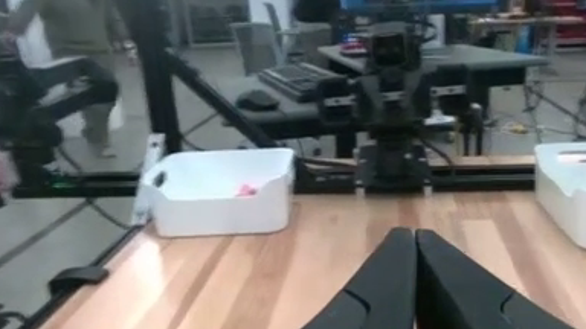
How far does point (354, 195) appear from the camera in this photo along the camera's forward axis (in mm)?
787

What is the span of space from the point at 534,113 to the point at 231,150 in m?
3.805

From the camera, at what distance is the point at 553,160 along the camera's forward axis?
2.253 ft

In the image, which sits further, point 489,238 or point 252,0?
point 252,0

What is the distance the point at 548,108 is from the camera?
397.5 centimetres

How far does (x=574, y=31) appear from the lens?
14.721ft

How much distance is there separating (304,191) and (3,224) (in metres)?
2.721

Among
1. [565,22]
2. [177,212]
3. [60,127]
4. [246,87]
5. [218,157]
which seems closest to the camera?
[177,212]

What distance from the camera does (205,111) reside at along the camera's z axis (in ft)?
2.757

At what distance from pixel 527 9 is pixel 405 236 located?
518.7cm

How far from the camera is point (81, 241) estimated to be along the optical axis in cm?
266.1

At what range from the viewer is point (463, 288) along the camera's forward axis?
7.2 cm

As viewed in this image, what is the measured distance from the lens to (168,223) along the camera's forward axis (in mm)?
693

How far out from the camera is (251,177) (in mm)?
777

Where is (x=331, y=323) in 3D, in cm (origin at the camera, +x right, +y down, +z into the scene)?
(0.5, 2.1, 6.5)

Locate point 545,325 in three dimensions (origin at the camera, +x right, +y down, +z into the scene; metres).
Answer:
(0.032, 0.021, 0.060)

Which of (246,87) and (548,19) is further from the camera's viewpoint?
(548,19)

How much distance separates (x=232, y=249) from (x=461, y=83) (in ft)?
1.171

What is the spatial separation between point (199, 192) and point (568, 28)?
4.843 meters

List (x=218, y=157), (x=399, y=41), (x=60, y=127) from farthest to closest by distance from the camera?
(x=60, y=127) → (x=218, y=157) → (x=399, y=41)

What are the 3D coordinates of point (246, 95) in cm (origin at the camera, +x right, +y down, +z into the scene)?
(-9.9, -15.4, 113.8)

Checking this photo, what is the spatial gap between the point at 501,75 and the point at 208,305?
3.077 feet
